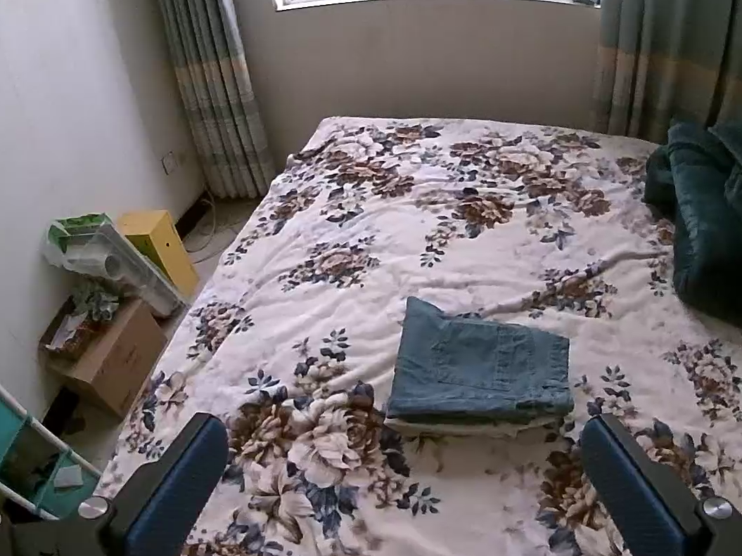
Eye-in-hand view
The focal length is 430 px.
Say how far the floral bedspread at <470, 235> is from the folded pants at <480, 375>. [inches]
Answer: 21.2 in
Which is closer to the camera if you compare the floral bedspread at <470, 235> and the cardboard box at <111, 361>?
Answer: The floral bedspread is closer.
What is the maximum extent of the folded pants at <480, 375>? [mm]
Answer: Around 317 mm long.
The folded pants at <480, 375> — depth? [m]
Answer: The folded pants at <480, 375> sits about 0.751 m away.
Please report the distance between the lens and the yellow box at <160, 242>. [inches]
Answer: Looks like 66.3 in.
